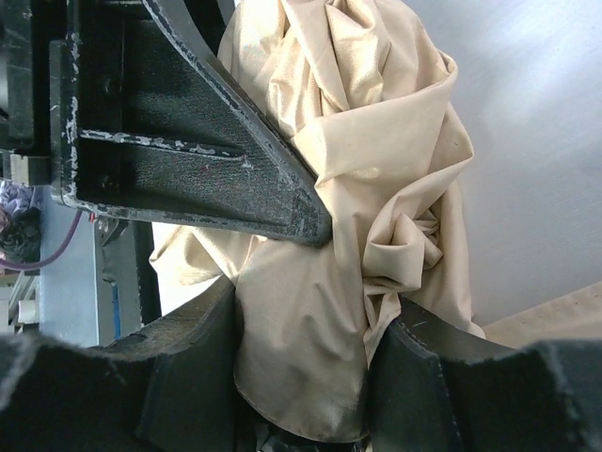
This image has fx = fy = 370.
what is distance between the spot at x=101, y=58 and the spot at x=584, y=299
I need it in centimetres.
17.2 cm
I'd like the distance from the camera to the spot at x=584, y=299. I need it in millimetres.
109 mm
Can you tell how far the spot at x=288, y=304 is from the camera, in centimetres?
11.0 cm
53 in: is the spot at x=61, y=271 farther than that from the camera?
No
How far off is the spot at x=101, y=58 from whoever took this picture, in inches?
4.7 in
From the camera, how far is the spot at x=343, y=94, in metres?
0.113 m
